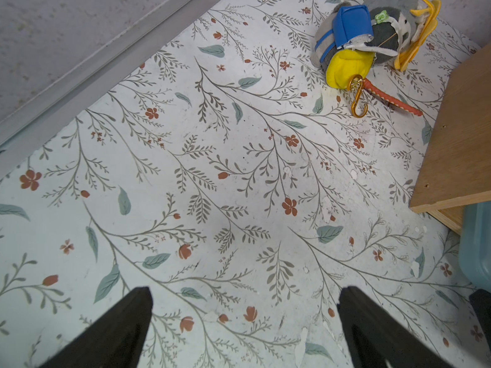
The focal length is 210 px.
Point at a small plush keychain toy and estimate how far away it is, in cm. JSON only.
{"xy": [355, 43], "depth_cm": 23.5}
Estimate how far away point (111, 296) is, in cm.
17.4
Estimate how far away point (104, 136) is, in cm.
21.1
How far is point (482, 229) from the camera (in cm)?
21.3
